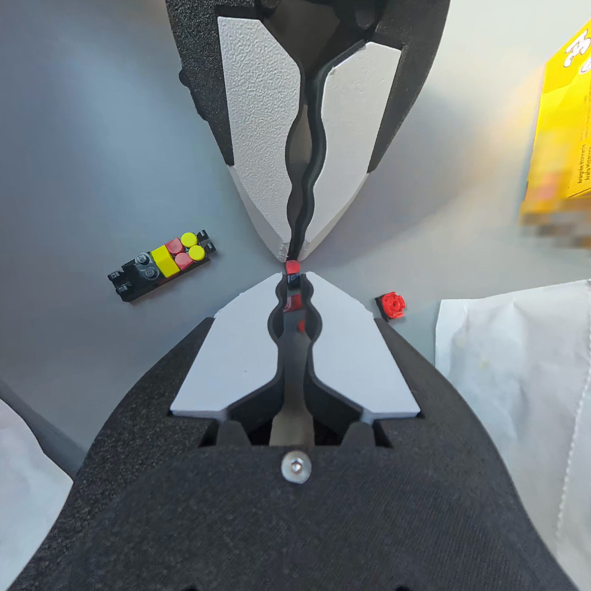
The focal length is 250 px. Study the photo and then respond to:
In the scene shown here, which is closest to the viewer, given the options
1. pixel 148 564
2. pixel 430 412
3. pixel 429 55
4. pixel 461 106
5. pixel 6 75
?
pixel 148 564

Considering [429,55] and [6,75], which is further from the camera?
[6,75]

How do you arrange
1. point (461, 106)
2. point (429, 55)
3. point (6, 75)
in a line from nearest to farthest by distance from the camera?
point (429, 55), point (6, 75), point (461, 106)

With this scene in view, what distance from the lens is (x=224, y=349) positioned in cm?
8.0

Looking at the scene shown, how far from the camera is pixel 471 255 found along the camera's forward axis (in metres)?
0.167

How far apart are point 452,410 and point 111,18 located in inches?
10.45

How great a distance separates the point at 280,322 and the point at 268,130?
0.075m

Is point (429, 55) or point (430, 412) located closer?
point (430, 412)

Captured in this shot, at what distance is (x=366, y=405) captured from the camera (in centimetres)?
6.5

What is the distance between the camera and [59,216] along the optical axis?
0.438 feet

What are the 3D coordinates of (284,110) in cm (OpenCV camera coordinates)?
(-0.4, -6.8, 9.1)

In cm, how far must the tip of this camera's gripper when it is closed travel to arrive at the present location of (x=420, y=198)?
10.4

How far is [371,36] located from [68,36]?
0.597 feet

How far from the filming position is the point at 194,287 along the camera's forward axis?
139 mm

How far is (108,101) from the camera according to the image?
5.70 inches

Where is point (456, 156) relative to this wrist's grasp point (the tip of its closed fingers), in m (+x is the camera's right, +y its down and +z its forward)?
(0.114, -0.088, 0.032)

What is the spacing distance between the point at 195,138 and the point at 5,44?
0.114 meters

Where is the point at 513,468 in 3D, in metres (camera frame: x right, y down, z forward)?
(0.090, 0.071, 0.102)

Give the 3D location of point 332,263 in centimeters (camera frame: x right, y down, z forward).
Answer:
(2.3, -1.9, 15.2)

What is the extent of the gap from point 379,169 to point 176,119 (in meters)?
0.131

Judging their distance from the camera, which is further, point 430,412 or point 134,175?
point 134,175

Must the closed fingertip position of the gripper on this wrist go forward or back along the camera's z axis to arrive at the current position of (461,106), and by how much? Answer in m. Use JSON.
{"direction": "forward", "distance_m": 0.038}

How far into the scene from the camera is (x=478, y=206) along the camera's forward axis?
0.172m

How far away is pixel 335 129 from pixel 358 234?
0.069 metres

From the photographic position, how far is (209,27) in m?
0.076

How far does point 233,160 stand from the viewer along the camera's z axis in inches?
3.85

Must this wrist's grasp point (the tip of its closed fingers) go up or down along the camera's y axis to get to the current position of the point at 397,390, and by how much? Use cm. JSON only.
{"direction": "down", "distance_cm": 3.6}
